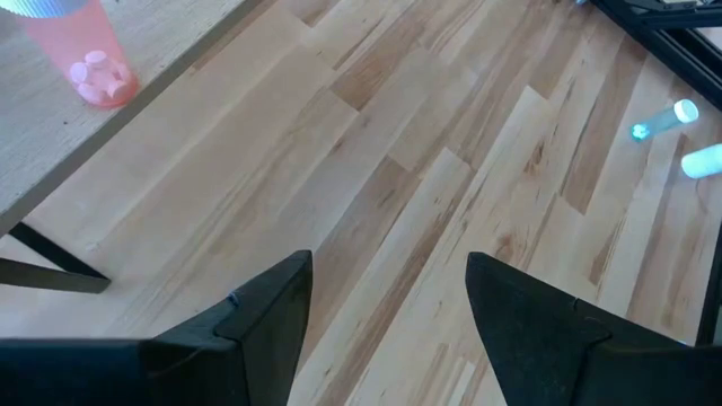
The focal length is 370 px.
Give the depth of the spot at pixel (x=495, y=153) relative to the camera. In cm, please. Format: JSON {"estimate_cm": 39.2}
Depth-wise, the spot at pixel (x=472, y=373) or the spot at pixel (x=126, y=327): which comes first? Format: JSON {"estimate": "spot at pixel (x=126, y=327)"}
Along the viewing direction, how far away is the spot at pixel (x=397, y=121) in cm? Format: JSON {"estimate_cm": 36.8}
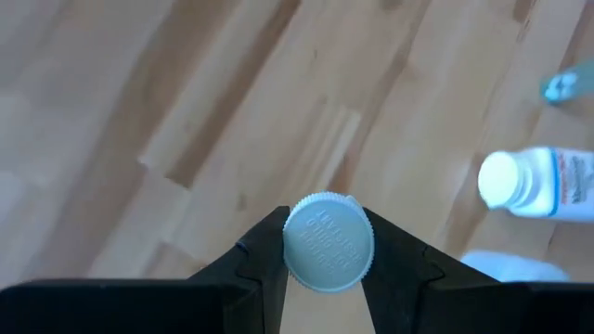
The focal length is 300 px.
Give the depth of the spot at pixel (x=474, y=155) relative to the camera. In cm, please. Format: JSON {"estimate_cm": 24.1}
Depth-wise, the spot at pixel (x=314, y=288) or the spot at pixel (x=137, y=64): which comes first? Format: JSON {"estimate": "spot at pixel (x=314, y=288)"}
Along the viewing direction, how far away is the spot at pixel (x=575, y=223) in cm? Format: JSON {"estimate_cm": 23.9}
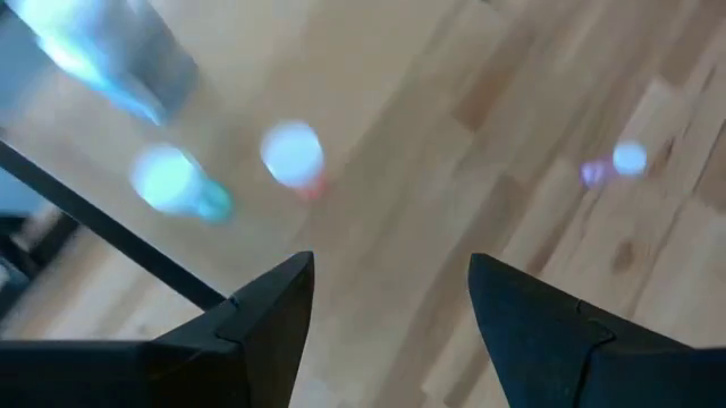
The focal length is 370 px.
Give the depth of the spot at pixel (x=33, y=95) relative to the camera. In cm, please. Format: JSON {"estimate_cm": 23.0}
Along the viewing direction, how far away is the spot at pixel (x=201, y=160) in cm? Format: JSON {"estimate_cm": 22.8}
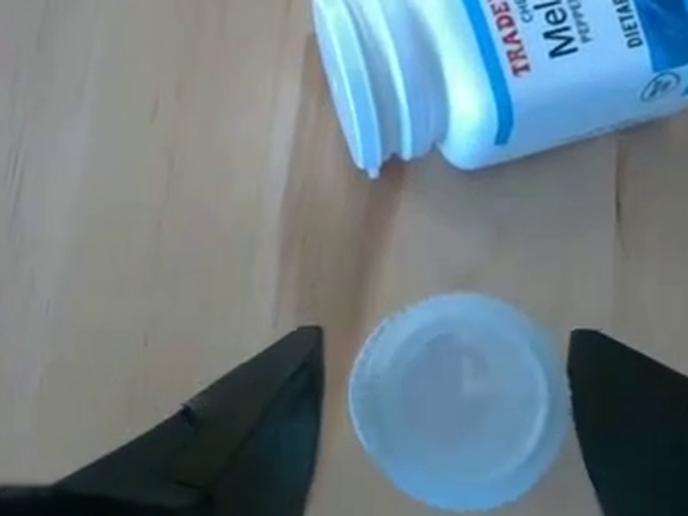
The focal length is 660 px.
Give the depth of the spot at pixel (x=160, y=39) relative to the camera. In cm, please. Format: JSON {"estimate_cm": 17.0}
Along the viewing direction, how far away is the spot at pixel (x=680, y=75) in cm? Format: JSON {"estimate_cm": 12.8}
